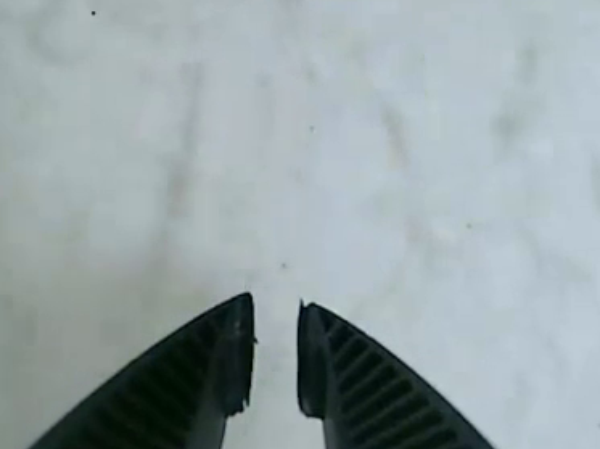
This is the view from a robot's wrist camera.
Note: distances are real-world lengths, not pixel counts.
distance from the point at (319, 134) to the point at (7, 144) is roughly 7.5 centimetres
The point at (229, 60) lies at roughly 18.6 centimetres from the camera.
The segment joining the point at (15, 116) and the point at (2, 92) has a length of 0.7 centimetres.
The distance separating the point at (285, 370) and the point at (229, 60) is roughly 8.0 centimetres.
